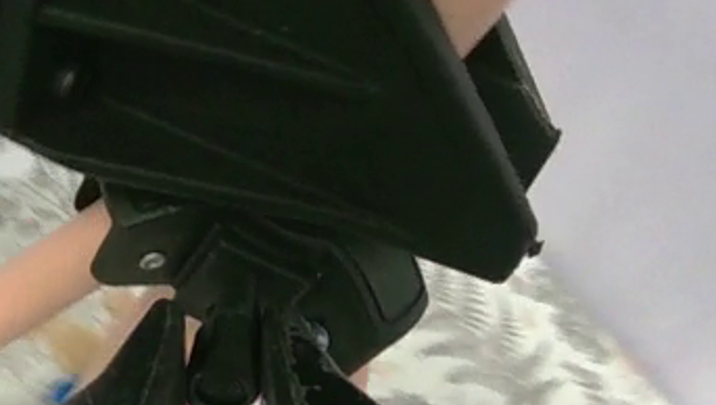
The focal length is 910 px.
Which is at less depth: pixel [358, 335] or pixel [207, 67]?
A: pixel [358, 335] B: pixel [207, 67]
B

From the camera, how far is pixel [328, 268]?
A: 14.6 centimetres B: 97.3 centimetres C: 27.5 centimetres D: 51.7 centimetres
A

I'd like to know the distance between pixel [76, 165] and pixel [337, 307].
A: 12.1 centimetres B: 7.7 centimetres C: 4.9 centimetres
C

